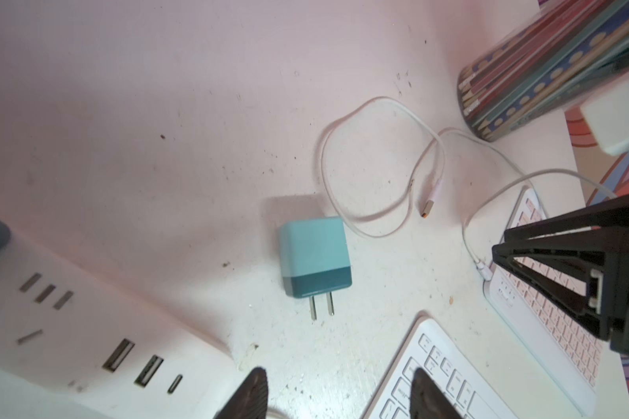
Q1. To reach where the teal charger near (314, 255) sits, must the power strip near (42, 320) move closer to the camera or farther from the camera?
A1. farther

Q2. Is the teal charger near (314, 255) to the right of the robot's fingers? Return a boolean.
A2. false

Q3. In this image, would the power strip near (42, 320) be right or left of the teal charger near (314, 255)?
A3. left

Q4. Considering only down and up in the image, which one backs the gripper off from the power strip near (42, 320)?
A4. down

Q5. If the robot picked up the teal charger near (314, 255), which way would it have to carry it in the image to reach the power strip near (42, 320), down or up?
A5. down

